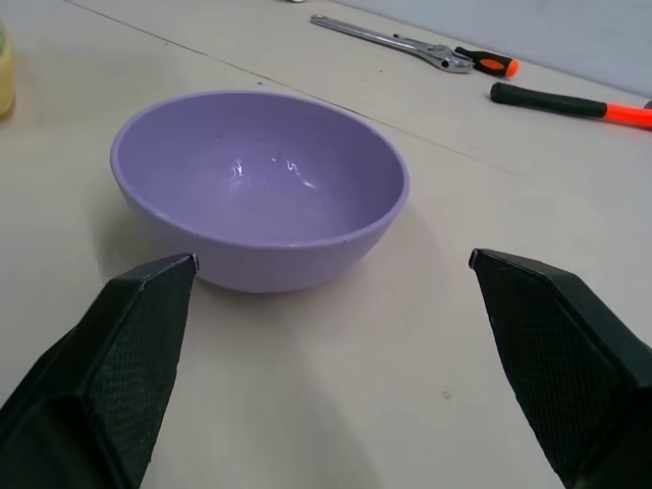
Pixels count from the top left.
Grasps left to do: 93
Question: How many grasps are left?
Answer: There are 93 grasps left to do.

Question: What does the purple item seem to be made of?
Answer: Glossy plastic or glazed ceramic

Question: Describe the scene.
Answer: An empty purple bowl sits on a pale, slightly marked surface, just beyond two dark gripper fingers. A few hand tools lie farther back on the right, near a light wall. A yellowish object is partly visible at the left edge.

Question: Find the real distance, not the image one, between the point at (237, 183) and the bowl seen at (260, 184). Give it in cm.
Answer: 1.3 centimeters

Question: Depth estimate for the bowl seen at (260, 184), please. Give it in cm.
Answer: 23.6 centimeters

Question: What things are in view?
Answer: There is a purple bowl, an adjustable wrench, a tool with a black and orange handle end, part of a black and orange-red handle, part of a yellowish object at the left edge, and two dark gripper fingers.

